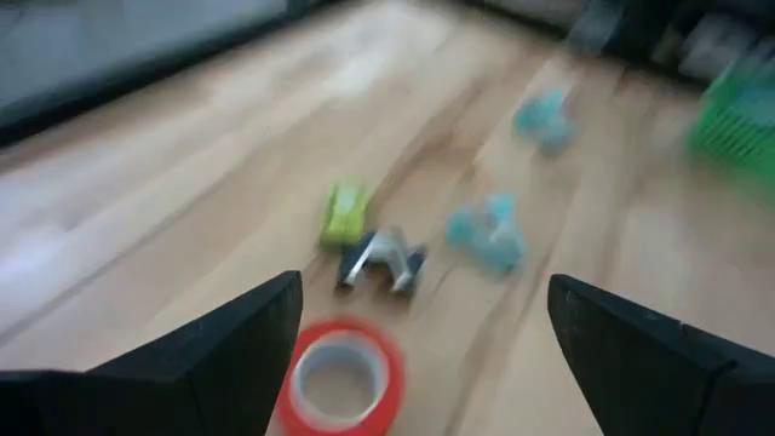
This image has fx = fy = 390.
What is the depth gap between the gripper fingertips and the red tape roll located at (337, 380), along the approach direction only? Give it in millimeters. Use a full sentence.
Along where the gripper points, the separation between its tips and the red tape roll located at (337, 380) is 73 mm.
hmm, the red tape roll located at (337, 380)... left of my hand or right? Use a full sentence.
To bring the tool in line with the red tape roll located at (337, 380), nudge it left.
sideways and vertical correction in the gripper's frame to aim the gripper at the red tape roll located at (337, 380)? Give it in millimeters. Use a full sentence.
To line the gripper up with the red tape roll located at (337, 380) in its own frame, it should move 39 mm to the left and 97 mm down.
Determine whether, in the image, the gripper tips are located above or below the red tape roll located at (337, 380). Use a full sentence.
The gripper tips appear above the red tape roll located at (337, 380) in the image.
